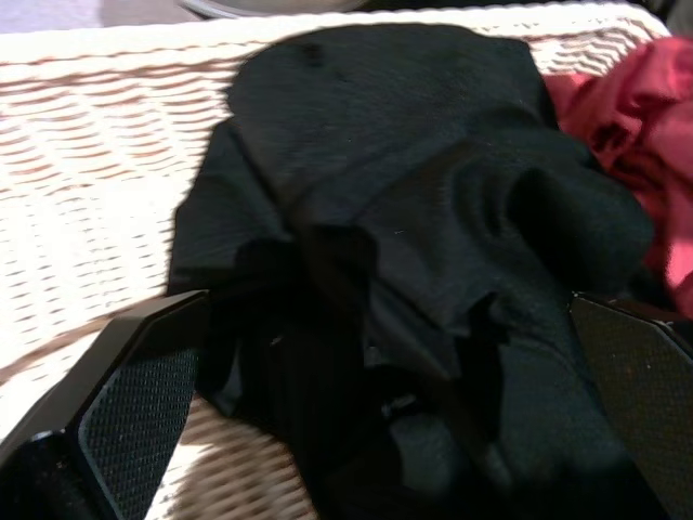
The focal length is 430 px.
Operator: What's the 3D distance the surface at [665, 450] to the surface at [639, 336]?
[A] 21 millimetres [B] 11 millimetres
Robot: [A]
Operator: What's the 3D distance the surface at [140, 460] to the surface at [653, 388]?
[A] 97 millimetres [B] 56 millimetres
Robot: [A]
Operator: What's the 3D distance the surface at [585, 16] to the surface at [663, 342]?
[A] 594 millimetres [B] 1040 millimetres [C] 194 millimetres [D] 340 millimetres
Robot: [C]
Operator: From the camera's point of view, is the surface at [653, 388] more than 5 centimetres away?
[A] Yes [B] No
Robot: [A]
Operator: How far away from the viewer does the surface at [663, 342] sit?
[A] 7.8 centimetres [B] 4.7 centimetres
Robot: [A]
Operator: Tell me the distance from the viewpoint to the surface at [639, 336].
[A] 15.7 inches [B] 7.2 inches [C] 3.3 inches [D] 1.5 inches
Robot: [C]
